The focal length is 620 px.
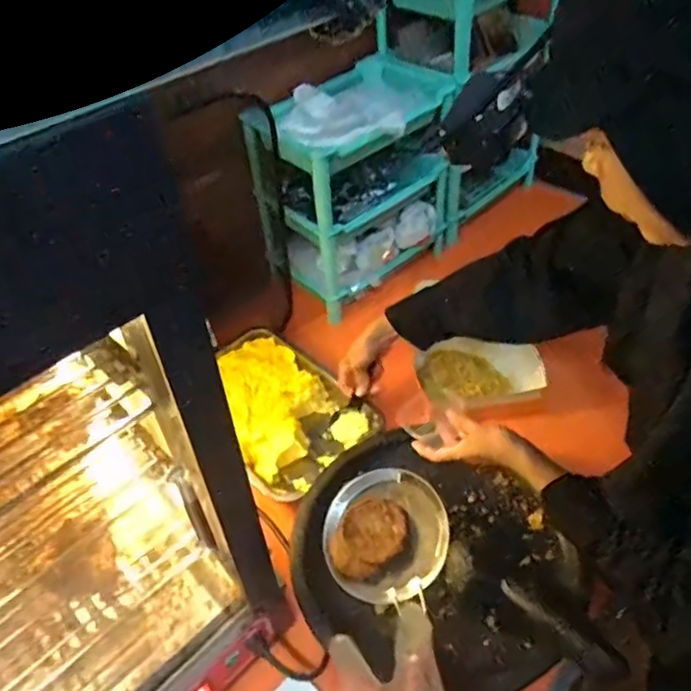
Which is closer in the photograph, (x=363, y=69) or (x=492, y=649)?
(x=492, y=649)

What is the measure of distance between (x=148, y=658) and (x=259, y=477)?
0.301 metres

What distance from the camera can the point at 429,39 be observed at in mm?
1125

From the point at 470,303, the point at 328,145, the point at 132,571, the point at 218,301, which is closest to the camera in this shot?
the point at 132,571

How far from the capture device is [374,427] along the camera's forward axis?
2.921 ft

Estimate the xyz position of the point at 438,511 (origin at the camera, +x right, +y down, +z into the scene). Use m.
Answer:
(0.112, 0.199, 0.743)

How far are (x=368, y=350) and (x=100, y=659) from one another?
0.502m

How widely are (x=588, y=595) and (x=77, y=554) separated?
0.538 m

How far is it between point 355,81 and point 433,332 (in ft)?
1.666

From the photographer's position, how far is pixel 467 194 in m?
1.284

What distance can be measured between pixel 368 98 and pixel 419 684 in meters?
0.892

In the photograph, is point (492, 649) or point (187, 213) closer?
point (492, 649)

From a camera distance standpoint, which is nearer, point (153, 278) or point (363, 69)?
point (153, 278)

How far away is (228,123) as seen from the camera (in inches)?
38.47

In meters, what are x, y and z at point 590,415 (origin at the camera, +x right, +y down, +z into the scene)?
(0.371, 0.106, 0.938)

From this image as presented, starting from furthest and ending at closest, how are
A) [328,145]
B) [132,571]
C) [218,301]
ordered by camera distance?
1. [218,301]
2. [328,145]
3. [132,571]

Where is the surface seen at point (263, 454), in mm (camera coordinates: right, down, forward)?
(-119, 157, 898)

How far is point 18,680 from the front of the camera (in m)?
0.609

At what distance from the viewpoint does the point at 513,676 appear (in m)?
0.655

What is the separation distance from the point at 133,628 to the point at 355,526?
271 millimetres

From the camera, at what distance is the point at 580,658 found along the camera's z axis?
24.16 inches

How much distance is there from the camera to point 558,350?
938mm

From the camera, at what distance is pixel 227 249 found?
1016mm
